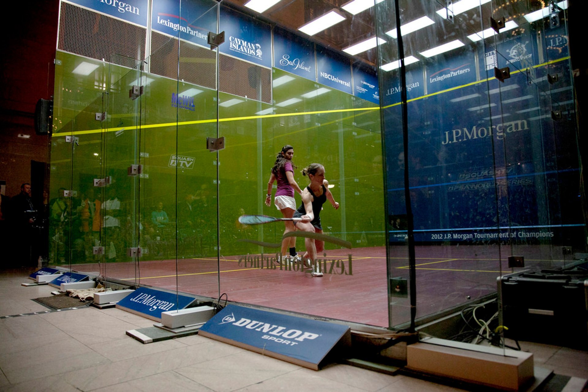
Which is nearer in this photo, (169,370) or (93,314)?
(169,370)

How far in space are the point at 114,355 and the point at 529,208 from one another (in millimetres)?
2801

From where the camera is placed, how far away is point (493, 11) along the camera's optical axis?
1.95 metres

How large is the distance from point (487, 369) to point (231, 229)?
5.44m

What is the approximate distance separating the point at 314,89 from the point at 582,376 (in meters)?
6.27

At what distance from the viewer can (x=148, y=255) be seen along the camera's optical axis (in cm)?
371

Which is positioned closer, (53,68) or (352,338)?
(352,338)

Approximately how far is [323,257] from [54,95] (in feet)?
17.2

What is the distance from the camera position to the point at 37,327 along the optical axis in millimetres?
2484

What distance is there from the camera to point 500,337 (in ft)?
4.74

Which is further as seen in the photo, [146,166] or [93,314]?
[146,166]

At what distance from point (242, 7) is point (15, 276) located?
20.5 feet

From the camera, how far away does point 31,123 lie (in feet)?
26.1

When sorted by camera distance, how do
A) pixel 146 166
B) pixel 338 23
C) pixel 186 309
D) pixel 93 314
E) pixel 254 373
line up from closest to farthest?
pixel 254 373 < pixel 186 309 < pixel 93 314 < pixel 146 166 < pixel 338 23

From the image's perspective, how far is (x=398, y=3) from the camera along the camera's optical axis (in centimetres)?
173

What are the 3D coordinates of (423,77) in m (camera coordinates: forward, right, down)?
(2.01, 0.71, -0.65)

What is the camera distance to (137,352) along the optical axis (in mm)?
1935

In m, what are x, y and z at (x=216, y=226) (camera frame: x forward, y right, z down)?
(2.74, -0.57, 0.23)

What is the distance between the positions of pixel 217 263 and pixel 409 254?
149cm

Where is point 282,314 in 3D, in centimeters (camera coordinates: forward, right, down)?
(204, -6, 65)

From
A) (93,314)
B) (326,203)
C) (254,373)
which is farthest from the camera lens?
(326,203)

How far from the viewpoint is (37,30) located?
736 cm

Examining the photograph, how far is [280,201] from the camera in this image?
4414 mm
